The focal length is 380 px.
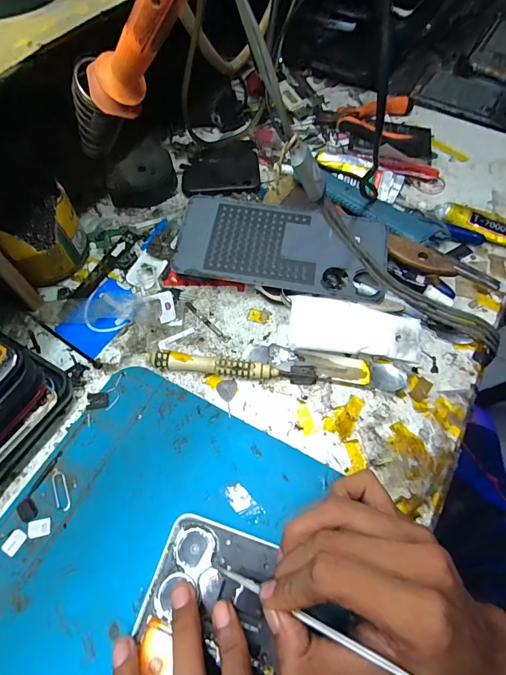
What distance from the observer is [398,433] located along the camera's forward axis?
0.250 m

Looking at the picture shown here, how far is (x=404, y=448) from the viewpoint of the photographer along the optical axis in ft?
0.801

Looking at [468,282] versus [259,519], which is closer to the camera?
[259,519]

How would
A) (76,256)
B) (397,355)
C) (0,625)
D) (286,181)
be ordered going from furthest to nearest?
(286,181), (76,256), (397,355), (0,625)

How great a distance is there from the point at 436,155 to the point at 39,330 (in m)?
0.411

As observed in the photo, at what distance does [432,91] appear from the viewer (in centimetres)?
44.8

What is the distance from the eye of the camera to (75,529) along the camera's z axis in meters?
0.223

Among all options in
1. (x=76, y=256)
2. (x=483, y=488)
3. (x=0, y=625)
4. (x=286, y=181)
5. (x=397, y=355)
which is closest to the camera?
(x=0, y=625)

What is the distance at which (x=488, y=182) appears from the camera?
14.73 inches

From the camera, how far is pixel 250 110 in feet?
1.378

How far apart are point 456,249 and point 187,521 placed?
1.015 ft

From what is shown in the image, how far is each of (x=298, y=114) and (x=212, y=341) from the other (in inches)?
11.44

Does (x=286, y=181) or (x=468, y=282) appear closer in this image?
(x=468, y=282)

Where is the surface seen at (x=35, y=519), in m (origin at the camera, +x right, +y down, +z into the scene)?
(-0.130, 0.108, 0.224)

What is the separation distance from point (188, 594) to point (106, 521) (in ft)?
0.217

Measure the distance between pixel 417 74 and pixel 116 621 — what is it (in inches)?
23.86

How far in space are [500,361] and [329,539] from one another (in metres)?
1.438

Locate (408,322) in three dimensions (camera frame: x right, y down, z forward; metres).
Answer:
(0.114, -0.011, 0.275)

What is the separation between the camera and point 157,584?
0.203m

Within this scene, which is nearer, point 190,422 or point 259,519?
point 259,519

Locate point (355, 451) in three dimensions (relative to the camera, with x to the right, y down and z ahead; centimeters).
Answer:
(6.7, 7.4, 24.4)

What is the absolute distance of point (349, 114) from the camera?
0.400 metres

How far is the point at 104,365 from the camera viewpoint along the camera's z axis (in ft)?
0.896
